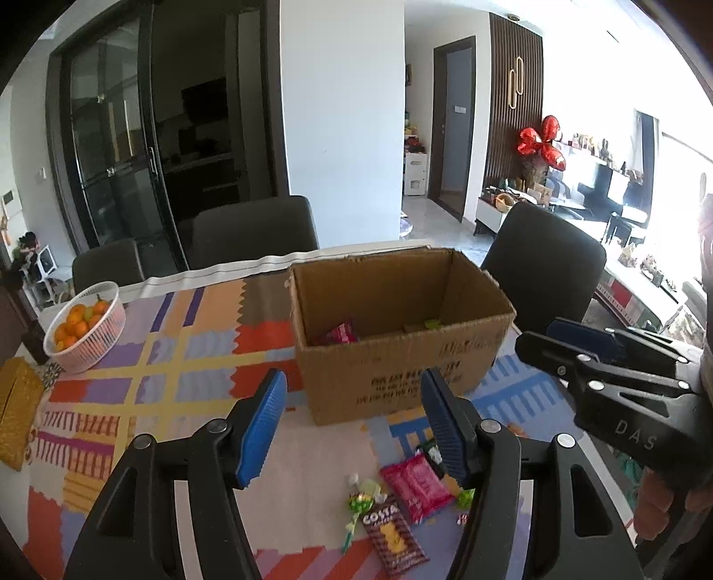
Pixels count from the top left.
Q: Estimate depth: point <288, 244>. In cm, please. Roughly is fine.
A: It's 74 centimeters away.
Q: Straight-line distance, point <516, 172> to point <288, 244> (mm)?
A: It's about 2485 millimeters.
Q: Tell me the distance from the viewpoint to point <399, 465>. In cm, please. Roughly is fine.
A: It's 26 centimeters away.
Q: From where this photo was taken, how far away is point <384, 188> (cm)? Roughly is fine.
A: 135 centimeters, roughly.
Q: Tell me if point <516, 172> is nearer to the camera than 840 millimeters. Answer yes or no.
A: no
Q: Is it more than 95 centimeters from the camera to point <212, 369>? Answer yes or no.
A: no
